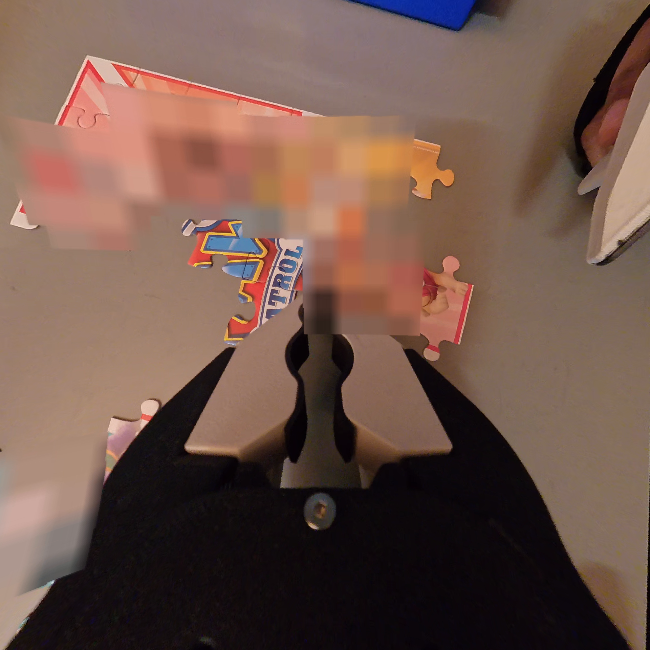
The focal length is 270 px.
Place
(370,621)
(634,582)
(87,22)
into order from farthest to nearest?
(87,22), (634,582), (370,621)

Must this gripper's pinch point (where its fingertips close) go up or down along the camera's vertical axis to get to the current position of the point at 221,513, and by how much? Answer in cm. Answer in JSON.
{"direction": "down", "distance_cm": 4.9}

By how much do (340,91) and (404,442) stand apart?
0.215 metres

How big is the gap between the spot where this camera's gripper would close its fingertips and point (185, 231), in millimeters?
91

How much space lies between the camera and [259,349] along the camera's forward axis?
0.315 feet

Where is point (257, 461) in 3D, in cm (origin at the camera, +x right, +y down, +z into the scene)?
(-1.6, 3.2, 6.5)

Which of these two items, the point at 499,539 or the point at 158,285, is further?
the point at 158,285

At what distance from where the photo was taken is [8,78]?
0.546 feet

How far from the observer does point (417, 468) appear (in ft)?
0.201

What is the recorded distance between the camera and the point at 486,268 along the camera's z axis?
16.6cm

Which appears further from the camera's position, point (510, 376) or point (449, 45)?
point (449, 45)

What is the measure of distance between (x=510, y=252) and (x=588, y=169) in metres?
0.080

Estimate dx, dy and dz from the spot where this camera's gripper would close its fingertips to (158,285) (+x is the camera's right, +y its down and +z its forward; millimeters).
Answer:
(-93, -8, 0)

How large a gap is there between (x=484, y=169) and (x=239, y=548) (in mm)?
223

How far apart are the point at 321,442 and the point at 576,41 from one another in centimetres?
32.8

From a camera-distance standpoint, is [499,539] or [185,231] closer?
[499,539]

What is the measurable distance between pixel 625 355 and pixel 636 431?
0.043 meters

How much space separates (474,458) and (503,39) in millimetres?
282

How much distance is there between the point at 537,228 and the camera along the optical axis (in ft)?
0.564

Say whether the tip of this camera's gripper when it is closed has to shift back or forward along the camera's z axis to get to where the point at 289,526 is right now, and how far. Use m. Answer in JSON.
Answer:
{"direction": "back", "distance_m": 0.105}

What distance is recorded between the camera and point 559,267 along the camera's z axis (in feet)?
0.553

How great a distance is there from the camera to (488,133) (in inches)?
7.11

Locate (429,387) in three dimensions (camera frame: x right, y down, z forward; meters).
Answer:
(0.031, 0.019, 0.081)

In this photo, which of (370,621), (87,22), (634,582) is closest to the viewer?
(370,621)

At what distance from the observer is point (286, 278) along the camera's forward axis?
0.519 feet

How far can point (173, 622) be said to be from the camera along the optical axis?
0.126 feet

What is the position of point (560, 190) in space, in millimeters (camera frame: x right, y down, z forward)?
(153, -87, 177)
